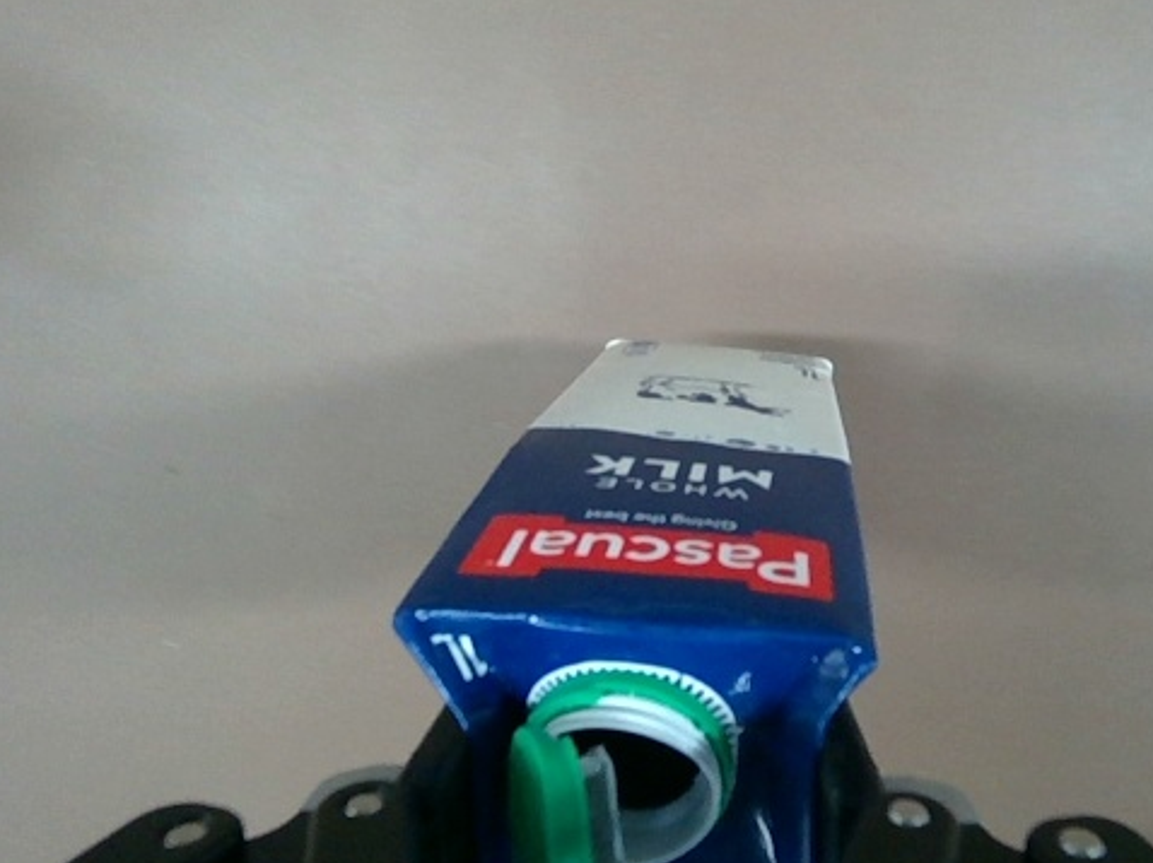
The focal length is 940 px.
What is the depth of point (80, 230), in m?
0.39
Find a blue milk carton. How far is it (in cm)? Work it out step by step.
Location: (638, 623)
Edges: (422, 663), (870, 644)
Apparent size = sqrt((870 - 422)**2 + (663 - 644)**2) = 448 px
True size ~ 6.2 cm
Depth = focal length * true size / apparent size = 940 * 6.2 / 448 = 13.0 cm
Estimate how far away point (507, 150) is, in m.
0.39
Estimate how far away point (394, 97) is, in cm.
38.2
